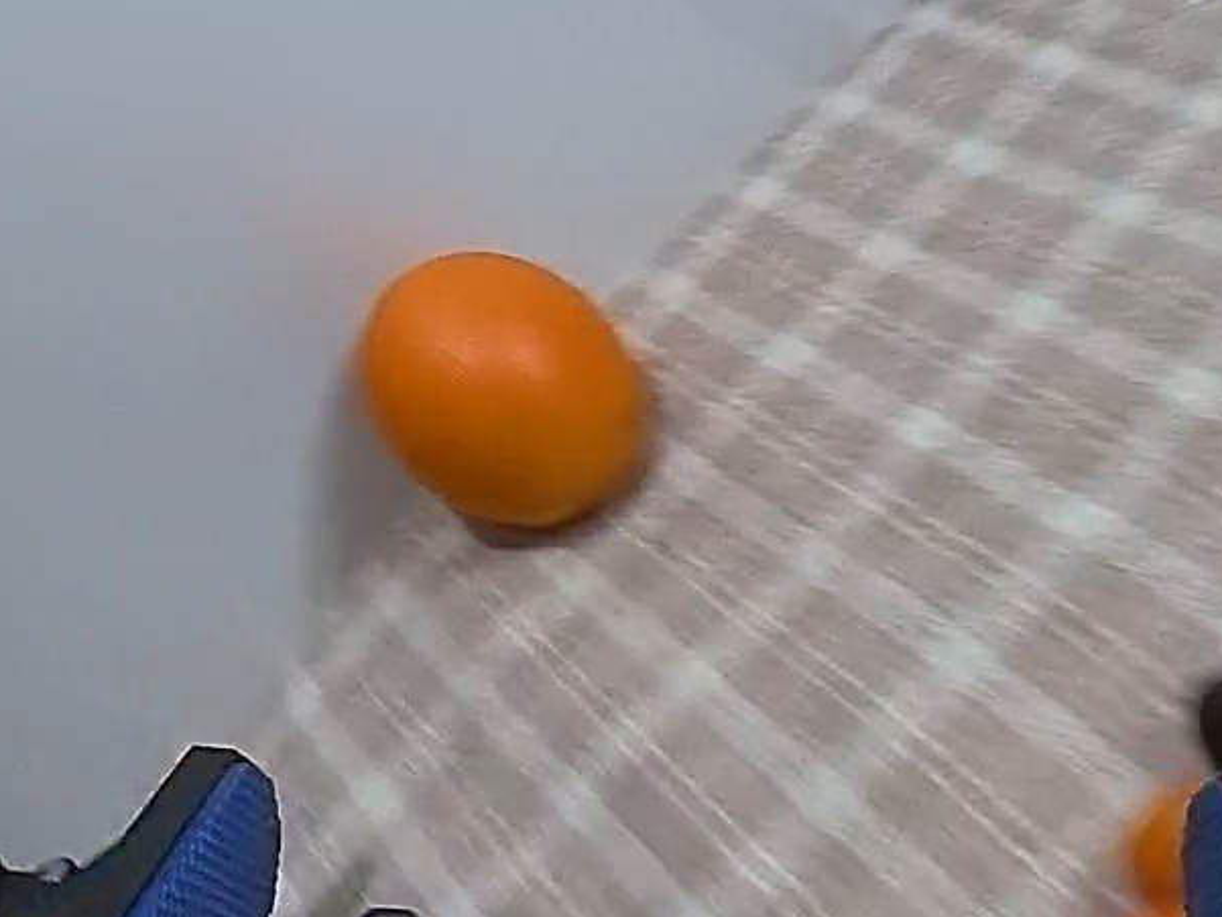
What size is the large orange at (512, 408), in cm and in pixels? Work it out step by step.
True size ≈ 7.5 cm
Edges: (428, 260), (575, 518)
Size in the image = sqrt((575 - 428)^2 + (518 - 260)^2) = 297 px
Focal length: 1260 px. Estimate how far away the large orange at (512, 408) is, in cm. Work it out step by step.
Distance = focal length * true size / size in the image = 1260 * 7.5 / 297 = 31.8 cm
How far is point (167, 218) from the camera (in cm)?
28.6
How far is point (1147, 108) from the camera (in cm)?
31.0
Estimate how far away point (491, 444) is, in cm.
30.1
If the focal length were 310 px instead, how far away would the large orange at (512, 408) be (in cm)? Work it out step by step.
Distance = focal length * true size / size in the image = 310 * 7.5 / 297 = 7.8 cm
